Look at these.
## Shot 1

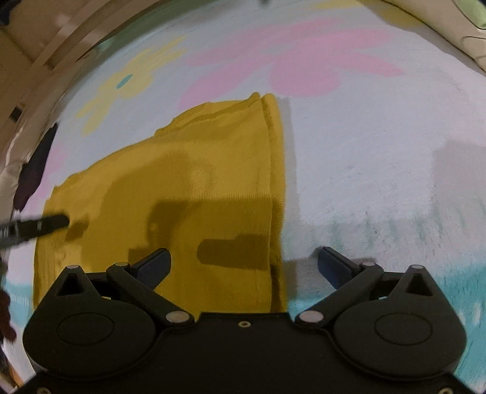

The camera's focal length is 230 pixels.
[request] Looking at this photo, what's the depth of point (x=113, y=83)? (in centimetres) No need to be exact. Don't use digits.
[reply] Forty centimetres.
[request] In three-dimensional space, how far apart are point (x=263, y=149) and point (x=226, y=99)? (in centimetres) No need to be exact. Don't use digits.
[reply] Ten centimetres.
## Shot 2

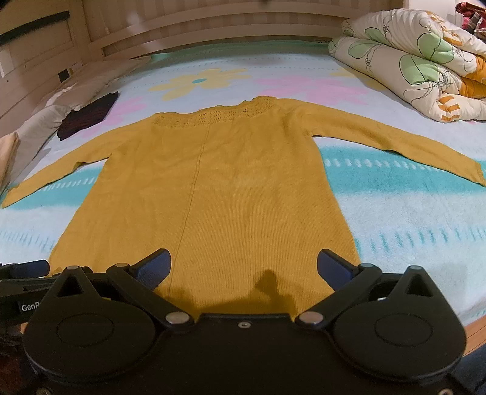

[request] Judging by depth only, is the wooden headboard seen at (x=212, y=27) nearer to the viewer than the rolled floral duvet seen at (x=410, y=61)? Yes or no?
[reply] No.
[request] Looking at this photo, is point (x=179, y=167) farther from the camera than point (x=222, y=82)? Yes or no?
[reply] No.
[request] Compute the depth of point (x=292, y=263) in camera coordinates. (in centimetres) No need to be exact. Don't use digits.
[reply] Twenty centimetres.
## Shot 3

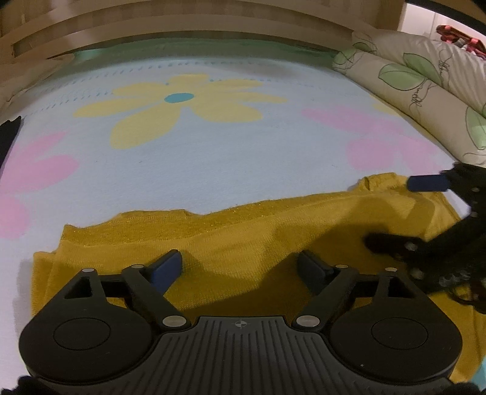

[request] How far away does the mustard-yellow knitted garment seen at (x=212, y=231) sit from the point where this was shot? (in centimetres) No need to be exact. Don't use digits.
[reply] Fourteen centimetres.
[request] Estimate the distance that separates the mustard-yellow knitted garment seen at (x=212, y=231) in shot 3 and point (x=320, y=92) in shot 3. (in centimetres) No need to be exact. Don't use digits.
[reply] Forty centimetres.
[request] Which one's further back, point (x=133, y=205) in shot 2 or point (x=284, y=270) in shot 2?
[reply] Point (x=133, y=205) in shot 2.
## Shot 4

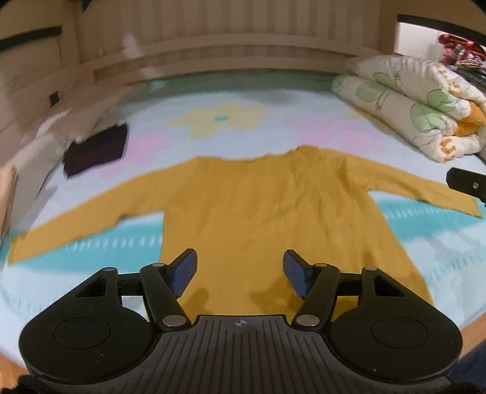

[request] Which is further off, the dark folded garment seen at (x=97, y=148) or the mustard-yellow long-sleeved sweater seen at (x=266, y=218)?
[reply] The dark folded garment.
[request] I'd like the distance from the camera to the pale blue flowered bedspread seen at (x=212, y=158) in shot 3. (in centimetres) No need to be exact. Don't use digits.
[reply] Twenty-two centimetres.
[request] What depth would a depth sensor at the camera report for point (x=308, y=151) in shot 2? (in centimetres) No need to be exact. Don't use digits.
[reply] Thirty-one centimetres.
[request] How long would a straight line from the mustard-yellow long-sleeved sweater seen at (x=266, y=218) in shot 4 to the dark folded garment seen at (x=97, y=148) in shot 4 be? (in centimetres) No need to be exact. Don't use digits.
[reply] Fifty-three centimetres.
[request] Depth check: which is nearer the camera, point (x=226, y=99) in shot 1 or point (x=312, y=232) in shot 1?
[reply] Point (x=312, y=232) in shot 1.
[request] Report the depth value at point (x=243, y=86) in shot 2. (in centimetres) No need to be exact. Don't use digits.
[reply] Fifty-four centimetres.
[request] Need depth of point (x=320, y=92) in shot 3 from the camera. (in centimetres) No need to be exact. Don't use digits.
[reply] Forty centimetres.
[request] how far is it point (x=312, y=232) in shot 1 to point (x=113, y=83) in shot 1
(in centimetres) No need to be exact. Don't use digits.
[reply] Fifty-two centimetres.
